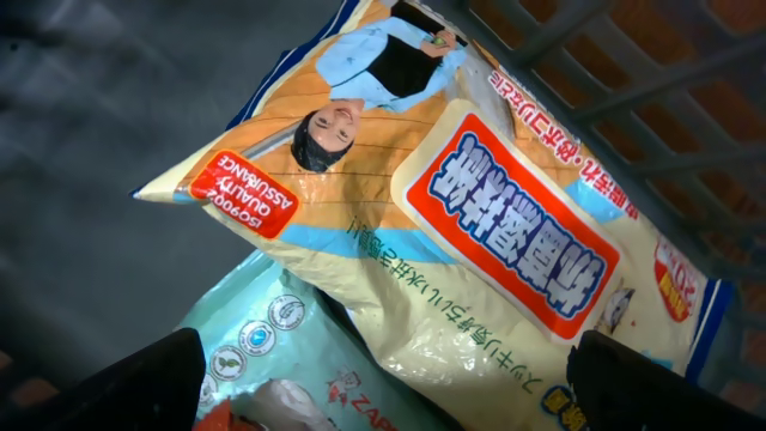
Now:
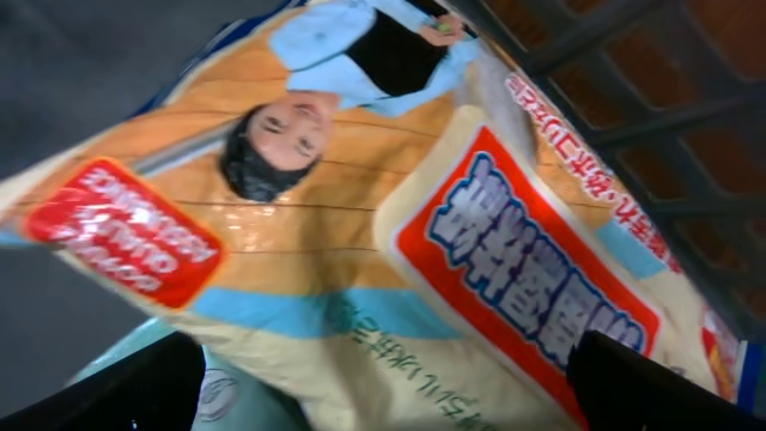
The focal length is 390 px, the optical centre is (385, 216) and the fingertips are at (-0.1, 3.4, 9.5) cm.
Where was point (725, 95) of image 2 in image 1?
[653, 78]
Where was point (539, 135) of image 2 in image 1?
[516, 117]
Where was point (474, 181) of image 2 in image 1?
[462, 153]
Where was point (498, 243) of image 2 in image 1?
[484, 197]
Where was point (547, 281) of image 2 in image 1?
[525, 225]
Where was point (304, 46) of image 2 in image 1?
[339, 67]
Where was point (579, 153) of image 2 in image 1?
[550, 128]
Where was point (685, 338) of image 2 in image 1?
[638, 267]
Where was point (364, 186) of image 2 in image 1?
[382, 159]
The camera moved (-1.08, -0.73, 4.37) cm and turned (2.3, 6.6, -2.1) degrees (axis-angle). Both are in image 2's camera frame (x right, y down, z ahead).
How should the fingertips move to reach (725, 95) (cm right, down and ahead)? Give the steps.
Same point in image 1: (653, 78)
Lens distortion: small
With the camera's turn undone = (653, 78) rotated by (-2.3, -6.6, 2.1) degrees = (593, 112)
Disparity in x = 593 − 725 = -132 px
Pixels from centre = 593 − 385 = 208 px
Depth = (focal length × move right − pixels from centre × move ahead) / disparity = (390 × (-1.08) − 208 × 4.37) / (-132) = (-421.2 − 908.96) / (-132) = -1330.16 / (-132) = 10.1 cm
Right of the camera = (x − centre x) × depth / focal length = (725 − 385) × 10.1 / 390 = 8.8 cm
Down from the camera = (y − centre y) × depth / focal length = (95 − 216) × 10.1 / 390 = -3.1 cm
Offset = (right, down, depth) − fingertips = (8.8, -3.1, 10.1) − (-0.1, 3.4, 9.5) = (8.9, -6.5, 0.6) cm
Between the fingers? no
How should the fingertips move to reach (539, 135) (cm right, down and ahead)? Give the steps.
Same point in image 1: (516, 117)
Lens distortion: small
With the camera's turn undone = (516, 117) rotated by (-2.3, -6.6, 2.1) degrees = (470, 140)
Disparity in x = 470 − 539 = -69 px
Pixels from centre = 470 − 385 = 85 px
Depth = (focal length × move right − pixels from centre × move ahead) / disparity = (390 × (-1.08) − 85 × 4.37) / (-69) = (-421.2 − 371.45) / (-69) = -792.65 / (-69) = 11.5 cm
Right of the camera = (x − centre x) × depth / focal length = (539 − 385) × 11.5 / 390 = 4.5 cm
Down from the camera = (y − centre y) × depth / focal length = (135 − 216) × 11.5 / 390 = -2.4 cm
Offset = (right, down, depth) − fingertips = (4.5, -2.4, 11.5) − (-0.1, 3.4, 9.5) = (4.6, -5.8, 2.0) cm
Between the fingers? no
